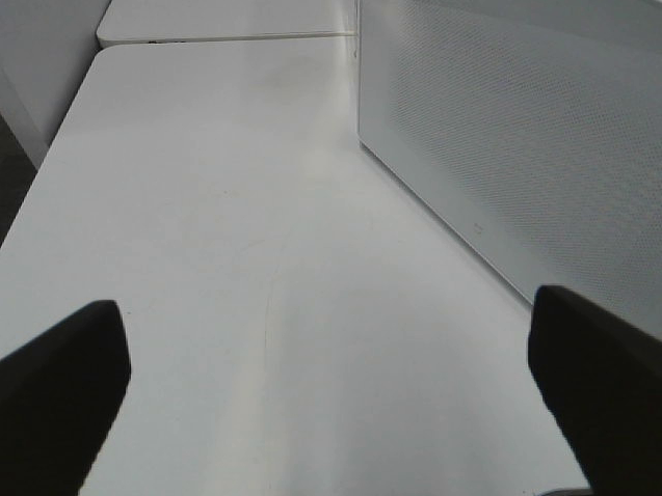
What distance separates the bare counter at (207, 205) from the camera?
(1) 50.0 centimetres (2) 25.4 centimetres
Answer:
1
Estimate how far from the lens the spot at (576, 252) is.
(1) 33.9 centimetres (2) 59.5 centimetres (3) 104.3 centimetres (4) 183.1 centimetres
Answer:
1
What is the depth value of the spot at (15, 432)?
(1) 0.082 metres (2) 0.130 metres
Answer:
1
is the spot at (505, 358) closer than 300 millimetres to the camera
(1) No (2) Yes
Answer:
1
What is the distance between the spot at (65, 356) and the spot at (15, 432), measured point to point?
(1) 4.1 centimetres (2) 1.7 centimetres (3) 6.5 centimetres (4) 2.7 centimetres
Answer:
2
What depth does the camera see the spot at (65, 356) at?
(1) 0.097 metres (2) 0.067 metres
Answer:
1
